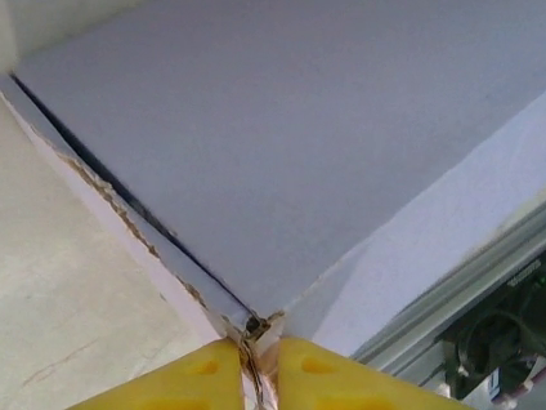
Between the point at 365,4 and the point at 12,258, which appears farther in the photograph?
the point at 12,258

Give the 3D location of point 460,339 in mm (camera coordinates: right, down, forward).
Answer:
(141, 101, 391)

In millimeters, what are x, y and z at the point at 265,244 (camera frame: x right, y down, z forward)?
(-1, 7, 97)

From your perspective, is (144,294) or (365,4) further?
(144,294)

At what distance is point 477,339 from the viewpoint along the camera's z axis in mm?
402

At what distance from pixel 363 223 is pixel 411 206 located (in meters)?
0.011

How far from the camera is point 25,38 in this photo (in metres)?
0.166

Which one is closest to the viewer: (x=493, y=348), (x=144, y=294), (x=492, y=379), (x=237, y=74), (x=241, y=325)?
(x=241, y=325)

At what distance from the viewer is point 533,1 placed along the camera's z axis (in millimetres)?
145

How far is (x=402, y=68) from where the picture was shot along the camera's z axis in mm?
129

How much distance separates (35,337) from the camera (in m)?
0.200

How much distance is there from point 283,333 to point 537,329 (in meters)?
0.383

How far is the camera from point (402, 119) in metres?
0.116

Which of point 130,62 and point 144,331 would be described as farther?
point 144,331

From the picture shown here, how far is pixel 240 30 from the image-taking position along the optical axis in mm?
154

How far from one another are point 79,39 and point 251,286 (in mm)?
121

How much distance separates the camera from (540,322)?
1.331 feet

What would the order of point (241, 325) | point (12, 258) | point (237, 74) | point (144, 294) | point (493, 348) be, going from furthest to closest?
point (493, 348)
point (144, 294)
point (12, 258)
point (237, 74)
point (241, 325)

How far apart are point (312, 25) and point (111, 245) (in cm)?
12.0

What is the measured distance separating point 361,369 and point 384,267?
33mm

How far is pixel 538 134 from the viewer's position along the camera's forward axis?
0.434ft

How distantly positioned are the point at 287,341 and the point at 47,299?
0.143 meters

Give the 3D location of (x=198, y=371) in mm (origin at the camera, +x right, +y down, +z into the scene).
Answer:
(-11, 26, 79)
